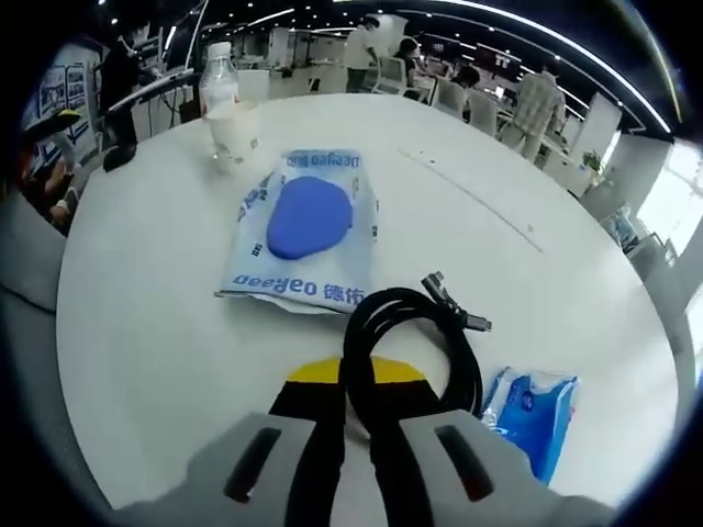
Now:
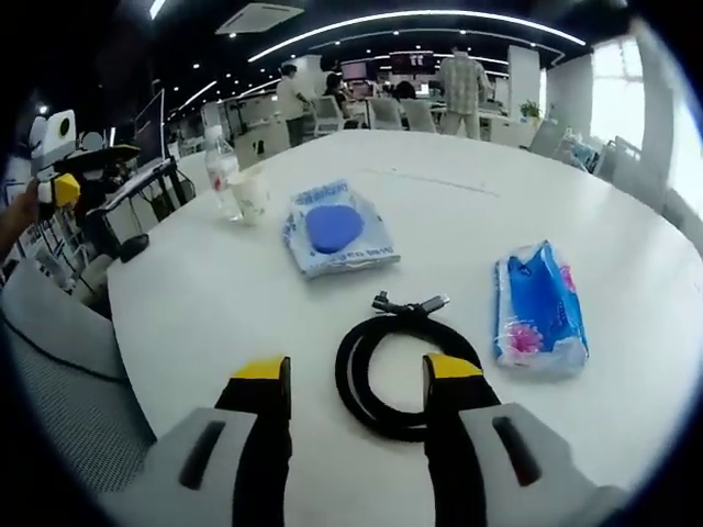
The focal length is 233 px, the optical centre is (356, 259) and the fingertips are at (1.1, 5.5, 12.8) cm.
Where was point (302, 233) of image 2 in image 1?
[270, 207]
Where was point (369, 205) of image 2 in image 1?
[372, 202]
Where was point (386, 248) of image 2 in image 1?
[355, 292]
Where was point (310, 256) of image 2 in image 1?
[250, 254]
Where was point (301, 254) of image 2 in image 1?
[243, 244]
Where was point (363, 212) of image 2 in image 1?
[358, 208]
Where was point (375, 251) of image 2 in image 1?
[336, 292]
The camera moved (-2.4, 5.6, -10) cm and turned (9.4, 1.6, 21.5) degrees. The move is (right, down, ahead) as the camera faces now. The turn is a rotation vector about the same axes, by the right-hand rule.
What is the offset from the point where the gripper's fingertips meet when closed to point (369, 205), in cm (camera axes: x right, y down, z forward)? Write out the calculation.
Same point in image 1: (372, 202)
Lens distortion: small
With the camera's turn undone = (372, 202) rotated by (-9.4, -1.6, -21.5) degrees = (351, 240)
Shift in y = 240 - 205 = 35 px
Pixels from centre = 240 - 259 = -19 px
Depth = (focal length * move down - pixels from centre * move ahead) / shift = (233 * 5.6 - (-19) * (-10)) / 35 = (1304.8 - 190) / 35 = 1114.8 / 35 = 31.9 cm
Right of the camera = (x - centre x) * depth / focal length = (369 - 356) * 31.9 / 233 = 1.8 cm
Down from the camera = (y - centre y) * depth / focal length = (205 - 259) * 31.9 / 233 = -7.4 cm
Offset = (right, down, depth) - fingertips = (1.8, -7.4, 31.9) - (1.1, 5.5, 12.8) = (0.7, -12.9, 19.1) cm
Would closing now pinch that exact spot? no
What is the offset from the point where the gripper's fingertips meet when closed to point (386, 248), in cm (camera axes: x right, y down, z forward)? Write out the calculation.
Same point in image 1: (355, 292)
Lens distortion: small
With the camera's turn undone = (355, 292) rotated by (-9.4, -1.6, -21.5) degrees = (368, 331)
Shift in y = 331 - 248 = 83 px
Pixels from centre = 331 - 259 = 72 px
Depth = (focal length * move down - pixels from centre * move ahead) / shift = (233 * 5.6 - 72 * (-10)) / 83 = (1304.8 - (-720)) / 83 = 2024.8 / 83 = 24.4 cm
Right of the camera = (x - centre x) * depth / focal length = (386 - 356) * 24.4 / 233 = 3.1 cm
Down from the camera = (y - centre y) * depth / focal length = (248 - 259) * 24.4 / 233 = -1.2 cm
Offset = (right, down, depth) - fingertips = (3.1, -1.2, 24.4) - (1.1, 5.5, 12.8) = (2.0, -6.7, 11.6) cm
Would closing now pinch that exact spot? no
